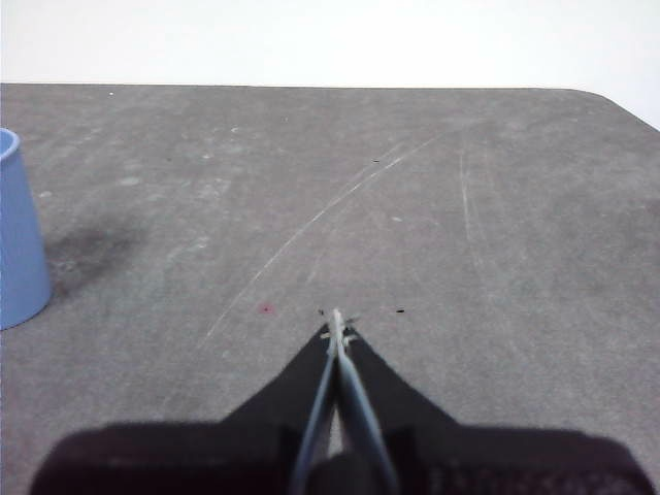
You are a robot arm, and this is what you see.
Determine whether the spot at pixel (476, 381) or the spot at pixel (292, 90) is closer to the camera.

spot at pixel (476, 381)

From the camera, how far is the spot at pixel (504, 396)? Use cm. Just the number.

25.2

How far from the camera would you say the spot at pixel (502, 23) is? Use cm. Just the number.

66.5

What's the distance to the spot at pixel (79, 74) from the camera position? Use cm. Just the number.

70.2

